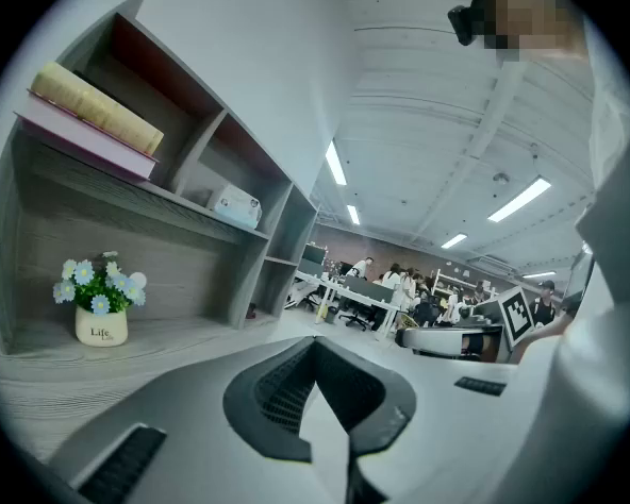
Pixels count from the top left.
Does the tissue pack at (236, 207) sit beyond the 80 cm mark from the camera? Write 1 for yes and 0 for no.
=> 0
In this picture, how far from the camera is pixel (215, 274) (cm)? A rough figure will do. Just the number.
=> 50
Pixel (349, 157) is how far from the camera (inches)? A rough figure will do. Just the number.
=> 95
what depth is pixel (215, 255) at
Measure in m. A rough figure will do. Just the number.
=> 0.49
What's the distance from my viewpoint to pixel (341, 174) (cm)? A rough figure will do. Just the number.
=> 246
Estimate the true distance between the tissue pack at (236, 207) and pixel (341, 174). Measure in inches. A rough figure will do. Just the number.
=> 96
